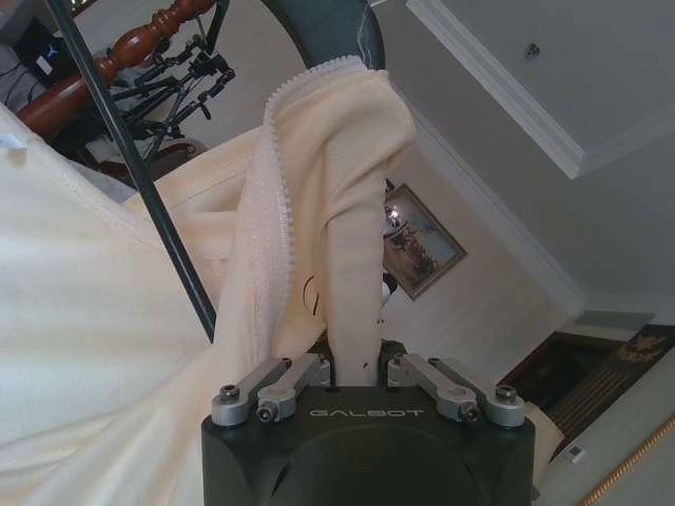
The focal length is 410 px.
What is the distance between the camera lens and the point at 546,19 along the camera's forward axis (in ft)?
6.775

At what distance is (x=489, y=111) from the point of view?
2748 mm

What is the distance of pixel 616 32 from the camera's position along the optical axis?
183.9 cm

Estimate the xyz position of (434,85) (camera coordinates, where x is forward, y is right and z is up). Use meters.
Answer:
(3.063, 0.759, 1.276)

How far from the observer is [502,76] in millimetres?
2542

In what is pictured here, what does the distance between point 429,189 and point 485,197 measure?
0.487 meters

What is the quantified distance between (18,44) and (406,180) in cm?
274.4

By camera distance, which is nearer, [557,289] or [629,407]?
[629,407]

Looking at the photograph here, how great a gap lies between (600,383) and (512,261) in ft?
4.242

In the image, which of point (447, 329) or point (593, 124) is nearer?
point (593, 124)

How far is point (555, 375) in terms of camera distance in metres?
3.211

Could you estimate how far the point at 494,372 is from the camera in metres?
3.364

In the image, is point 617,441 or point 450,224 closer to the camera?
point 617,441

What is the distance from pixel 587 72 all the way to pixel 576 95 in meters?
0.171

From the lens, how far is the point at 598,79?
6.804 ft

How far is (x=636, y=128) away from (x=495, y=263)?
5.144ft

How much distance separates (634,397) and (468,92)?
207.3 cm

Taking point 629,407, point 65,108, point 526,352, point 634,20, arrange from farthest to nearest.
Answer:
point 526,352 > point 629,407 > point 634,20 > point 65,108

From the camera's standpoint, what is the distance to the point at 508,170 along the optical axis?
305.1 cm

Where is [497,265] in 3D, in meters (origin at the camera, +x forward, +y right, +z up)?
(3.465, 1.391, -0.077)

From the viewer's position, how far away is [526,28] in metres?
2.202

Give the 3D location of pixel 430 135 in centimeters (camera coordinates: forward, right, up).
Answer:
(356.8, 85.4, 105.0)

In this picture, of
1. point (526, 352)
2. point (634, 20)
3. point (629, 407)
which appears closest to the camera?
point (634, 20)
